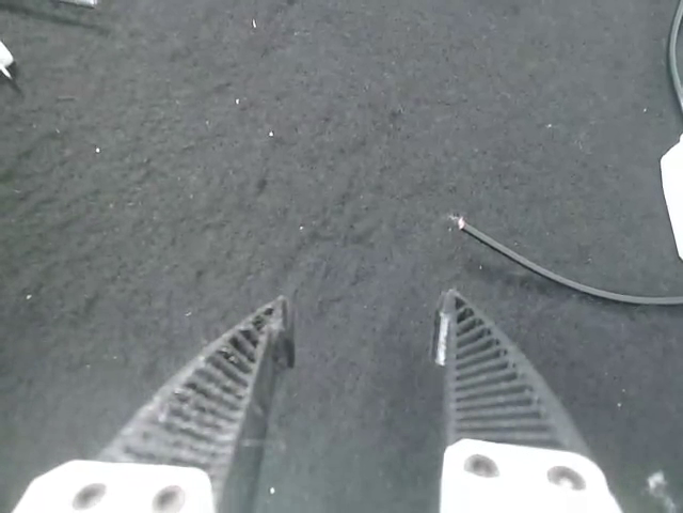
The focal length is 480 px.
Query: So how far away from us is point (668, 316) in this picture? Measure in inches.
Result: 7.2 inches
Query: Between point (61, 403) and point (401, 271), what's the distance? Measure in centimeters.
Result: 12.9 centimeters
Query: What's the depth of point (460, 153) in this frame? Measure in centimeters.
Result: 20.6 centimeters
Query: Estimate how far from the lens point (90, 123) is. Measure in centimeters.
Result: 20.8 centimeters
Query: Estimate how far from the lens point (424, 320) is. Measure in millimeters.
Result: 180 millimeters
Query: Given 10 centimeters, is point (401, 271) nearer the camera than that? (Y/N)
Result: N
